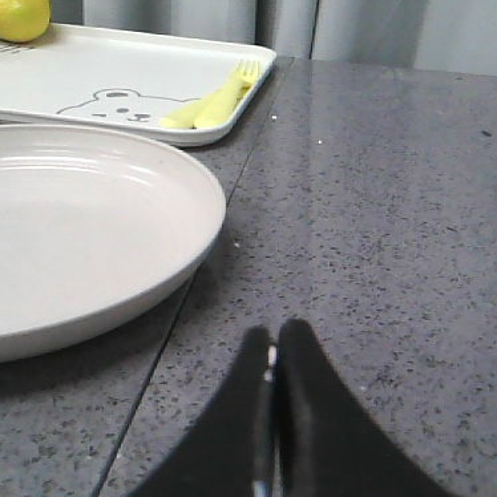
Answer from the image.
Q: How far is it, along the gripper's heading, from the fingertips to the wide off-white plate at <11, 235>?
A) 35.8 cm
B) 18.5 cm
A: B) 18.5 cm
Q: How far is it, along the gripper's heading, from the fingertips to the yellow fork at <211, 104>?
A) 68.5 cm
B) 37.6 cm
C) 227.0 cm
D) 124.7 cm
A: B) 37.6 cm
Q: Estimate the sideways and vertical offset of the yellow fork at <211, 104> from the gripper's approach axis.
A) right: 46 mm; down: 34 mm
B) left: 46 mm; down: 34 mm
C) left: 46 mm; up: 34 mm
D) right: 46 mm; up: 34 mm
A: B) left: 46 mm; down: 34 mm
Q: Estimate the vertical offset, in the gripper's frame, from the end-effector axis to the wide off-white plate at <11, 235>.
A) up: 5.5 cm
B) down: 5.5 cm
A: B) down: 5.5 cm
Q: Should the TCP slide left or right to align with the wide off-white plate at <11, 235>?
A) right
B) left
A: B) left
